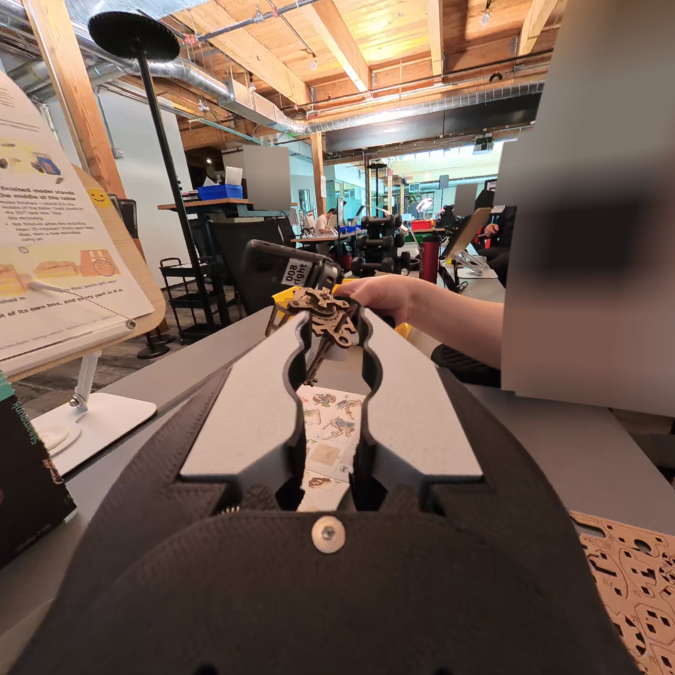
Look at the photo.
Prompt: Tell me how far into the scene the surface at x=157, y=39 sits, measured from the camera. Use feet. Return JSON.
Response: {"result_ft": 4.8}

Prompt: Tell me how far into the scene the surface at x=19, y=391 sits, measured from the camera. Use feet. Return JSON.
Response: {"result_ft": 6.5}

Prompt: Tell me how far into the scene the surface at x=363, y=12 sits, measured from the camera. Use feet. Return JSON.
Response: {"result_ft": 11.8}

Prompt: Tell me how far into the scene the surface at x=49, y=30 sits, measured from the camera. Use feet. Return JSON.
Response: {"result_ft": 6.5}

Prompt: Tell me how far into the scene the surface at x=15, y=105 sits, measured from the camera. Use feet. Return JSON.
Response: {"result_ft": 1.1}

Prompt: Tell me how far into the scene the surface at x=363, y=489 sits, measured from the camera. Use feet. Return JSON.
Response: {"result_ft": 0.9}

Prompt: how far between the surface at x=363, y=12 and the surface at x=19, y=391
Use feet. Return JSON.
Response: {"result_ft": 17.8}

